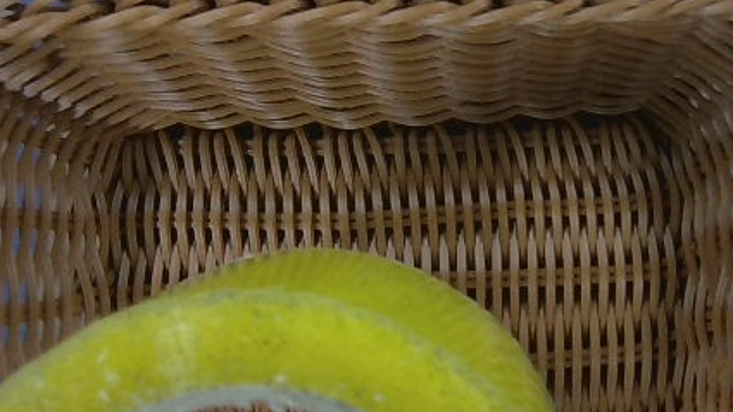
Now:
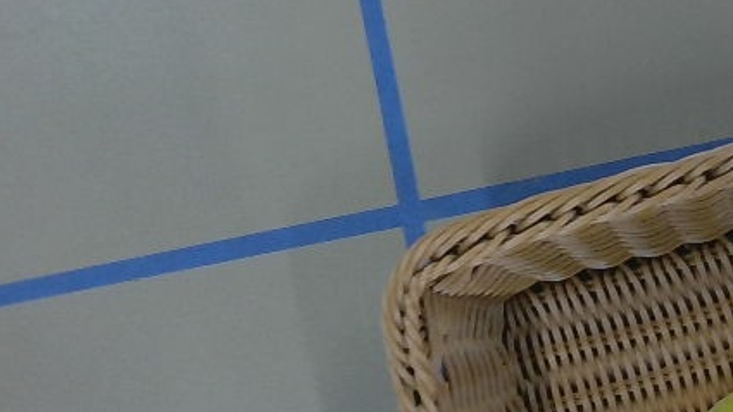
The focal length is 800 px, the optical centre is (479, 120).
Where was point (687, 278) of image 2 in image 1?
[377, 168]
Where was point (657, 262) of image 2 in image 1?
[346, 138]
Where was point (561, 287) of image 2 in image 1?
[208, 138]
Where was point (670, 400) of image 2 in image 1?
hidden
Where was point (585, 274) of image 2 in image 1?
[246, 130]
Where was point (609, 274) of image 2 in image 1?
[277, 138]
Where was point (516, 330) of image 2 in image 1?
[130, 181]
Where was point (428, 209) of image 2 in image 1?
out of view
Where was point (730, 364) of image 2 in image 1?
hidden
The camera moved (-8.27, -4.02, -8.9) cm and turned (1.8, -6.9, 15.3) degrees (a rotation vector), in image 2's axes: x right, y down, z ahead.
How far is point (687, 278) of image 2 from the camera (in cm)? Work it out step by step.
In image 1: (377, 168)
Lens distortion: small
Without the rotation = (377, 168) rotated by (-1.8, 6.9, -15.3) degrees = (492, 205)
Disparity in x = 492 - 687 = -195 px
Pixels from centre = 492 - 479 = 13 px
Depth = (focal length * move right - pixels from centre * move ahead) / disparity = (800 * (-8.27) - 13 * (-8.9)) / (-195) = (-6616 - (-115.7)) / (-195) = -6500.3 / (-195) = 33.3 cm
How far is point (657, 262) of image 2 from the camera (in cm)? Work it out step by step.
In image 1: (346, 138)
Lens distortion: small
Without the rotation = (346, 138) rotated by (-1.8, 6.9, -15.3) degrees = (455, 184)
Disparity in x = 455 - 657 = -202 px
Pixels from centre = 455 - 479 = -24 px
Depth = (focal length * move right - pixels from centre * move ahead) / disparity = (800 * (-8.27) - (-24) * (-8.9)) / (-202) = (-6616 - 213.6) / (-202) = -6829.6 / (-202) = 33.8 cm
